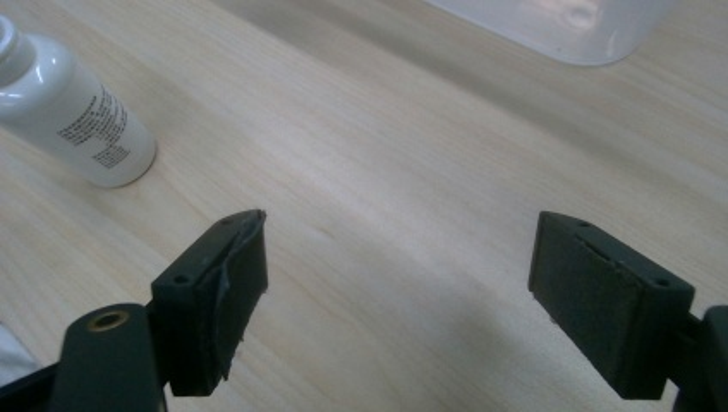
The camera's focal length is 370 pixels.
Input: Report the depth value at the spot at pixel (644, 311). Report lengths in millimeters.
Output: In camera coordinates, the spot at pixel (644, 311) has a depth of 63 mm.
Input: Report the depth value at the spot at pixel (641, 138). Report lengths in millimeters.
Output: In camera coordinates, the spot at pixel (641, 138) has a depth of 146 mm.
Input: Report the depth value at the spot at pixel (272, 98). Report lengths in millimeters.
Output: In camera coordinates, the spot at pixel (272, 98) has a depth of 163 mm.
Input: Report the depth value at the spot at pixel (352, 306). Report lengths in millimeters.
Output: In camera coordinates, the spot at pixel (352, 306) has a depth of 129 mm.
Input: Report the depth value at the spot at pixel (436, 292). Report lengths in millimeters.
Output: In camera coordinates, the spot at pixel (436, 292) has a depth of 129 mm.
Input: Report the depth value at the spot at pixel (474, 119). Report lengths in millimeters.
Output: In camera coordinates, the spot at pixel (474, 119) has a depth of 153 mm.
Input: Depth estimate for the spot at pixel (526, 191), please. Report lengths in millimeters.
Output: The camera's distance to the spot at pixel (526, 191) comes out to 141 mm.
